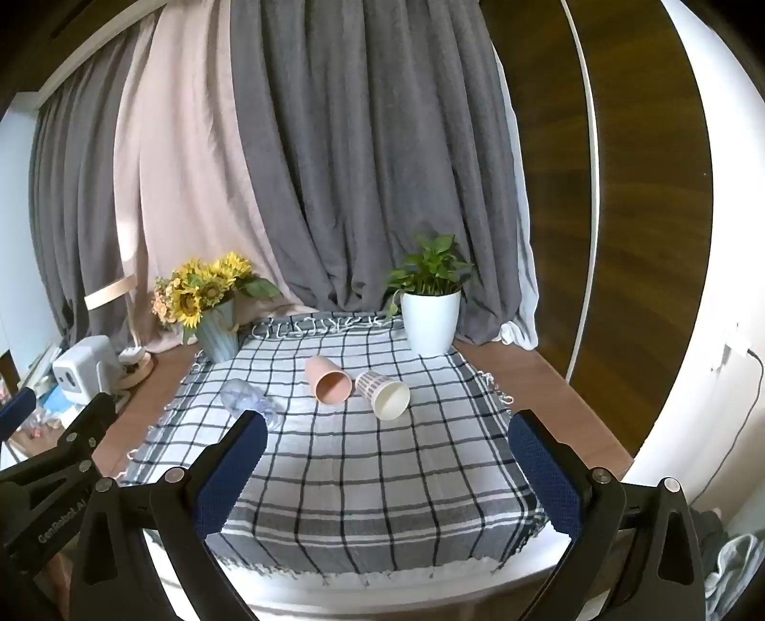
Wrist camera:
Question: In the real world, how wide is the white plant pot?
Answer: 122 mm

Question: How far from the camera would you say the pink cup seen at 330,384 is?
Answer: 571 mm

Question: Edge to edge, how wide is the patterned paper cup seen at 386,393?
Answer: 63 mm

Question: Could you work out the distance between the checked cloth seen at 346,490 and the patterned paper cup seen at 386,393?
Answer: 182 mm

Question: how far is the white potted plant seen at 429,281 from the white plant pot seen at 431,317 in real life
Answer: 85 mm

